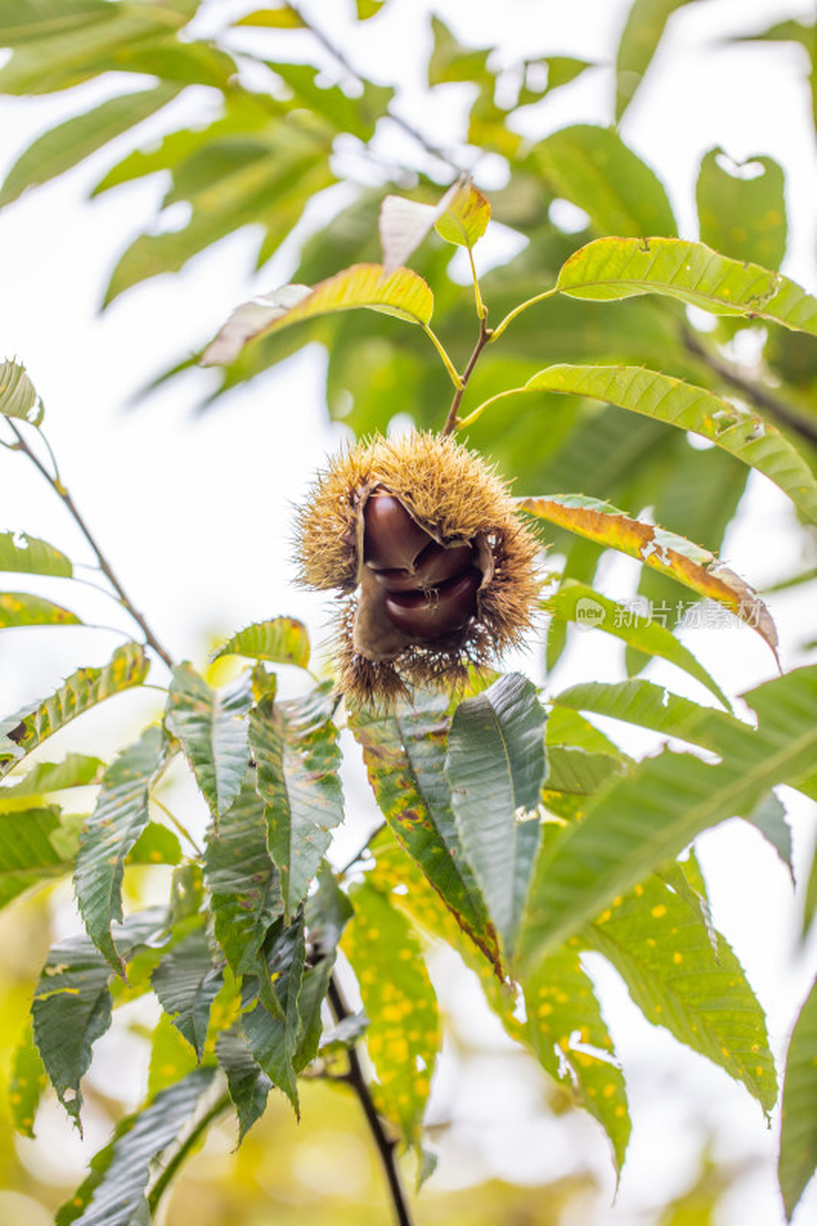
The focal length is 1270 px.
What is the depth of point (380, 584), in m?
0.38
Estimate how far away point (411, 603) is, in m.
0.38
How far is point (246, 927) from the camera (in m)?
0.33
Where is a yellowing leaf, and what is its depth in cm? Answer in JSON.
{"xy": [658, 555], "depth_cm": 35.7}
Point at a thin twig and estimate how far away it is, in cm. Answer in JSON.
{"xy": [466, 377], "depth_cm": 36.6}
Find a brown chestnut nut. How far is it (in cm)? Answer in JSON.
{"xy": [429, 569], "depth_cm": 37.8}
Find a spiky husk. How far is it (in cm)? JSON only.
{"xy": [446, 517], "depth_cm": 37.4}
